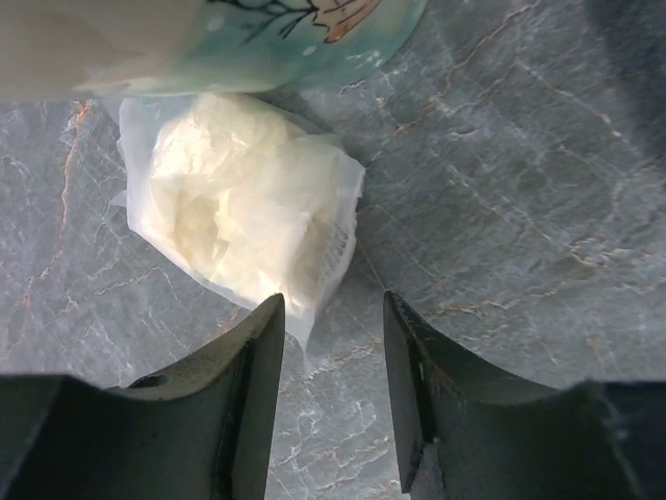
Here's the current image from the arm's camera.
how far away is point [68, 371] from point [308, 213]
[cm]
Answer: approximately 25.9 cm
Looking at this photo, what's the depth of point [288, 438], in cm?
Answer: approximately 20.3 cm
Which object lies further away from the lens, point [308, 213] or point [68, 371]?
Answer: point [68, 371]
